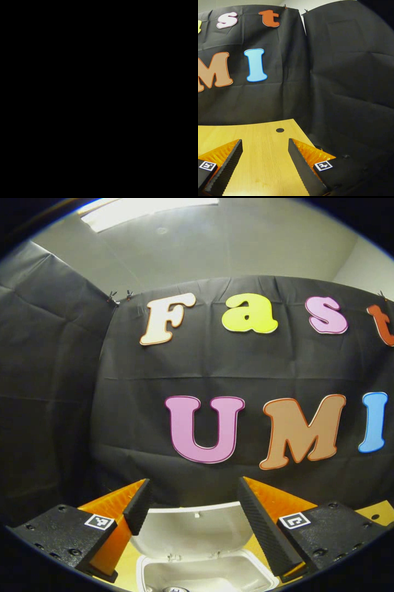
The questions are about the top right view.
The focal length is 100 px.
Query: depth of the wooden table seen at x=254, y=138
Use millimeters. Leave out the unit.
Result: 556
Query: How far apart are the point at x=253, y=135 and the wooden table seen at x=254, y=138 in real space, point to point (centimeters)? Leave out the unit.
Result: 3.1
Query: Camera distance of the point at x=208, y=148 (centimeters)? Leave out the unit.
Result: 36.3
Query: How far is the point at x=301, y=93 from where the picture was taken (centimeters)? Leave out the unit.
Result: 90.5
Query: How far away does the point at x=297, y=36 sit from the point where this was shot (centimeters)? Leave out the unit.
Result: 77.2
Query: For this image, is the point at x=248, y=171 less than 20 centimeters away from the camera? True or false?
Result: false
